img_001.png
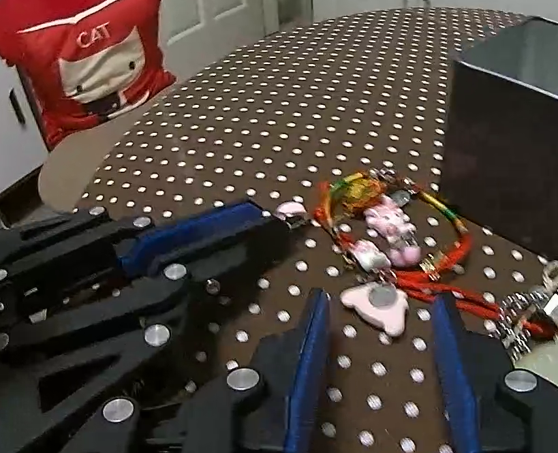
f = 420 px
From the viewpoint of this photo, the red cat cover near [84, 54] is 79.8 centimetres away.
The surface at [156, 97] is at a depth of 92.2 centimetres.
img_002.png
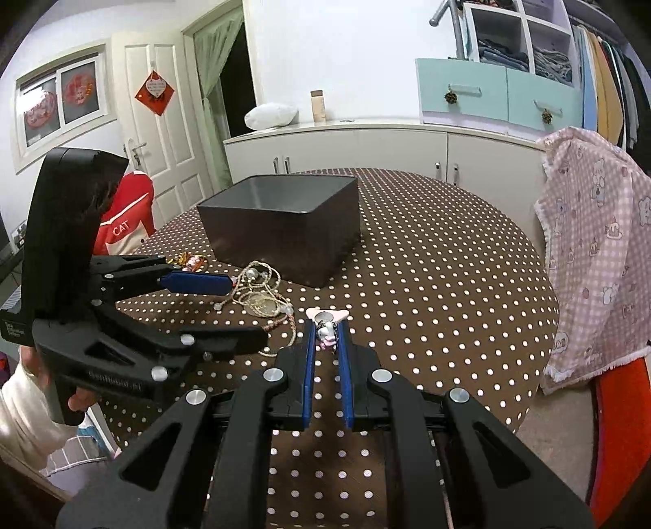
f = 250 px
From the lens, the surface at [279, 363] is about 8.9 centimetres away.
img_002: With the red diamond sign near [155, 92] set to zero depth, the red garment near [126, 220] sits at -48.8 centimetres.
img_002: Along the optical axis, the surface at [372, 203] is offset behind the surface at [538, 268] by 16.2 centimetres.
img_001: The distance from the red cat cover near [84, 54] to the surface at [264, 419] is 93.3 centimetres.
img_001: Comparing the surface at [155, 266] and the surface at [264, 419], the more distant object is the surface at [155, 266].
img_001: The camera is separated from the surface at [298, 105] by 25.0 centimetres.
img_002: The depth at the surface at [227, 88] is 191.1 centimetres.
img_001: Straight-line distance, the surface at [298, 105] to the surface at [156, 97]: 76.9 centimetres.
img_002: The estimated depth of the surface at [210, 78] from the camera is 162.8 centimetres.
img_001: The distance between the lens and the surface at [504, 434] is 6.1 centimetres.
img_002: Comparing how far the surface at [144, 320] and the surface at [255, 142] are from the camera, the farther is the surface at [255, 142].
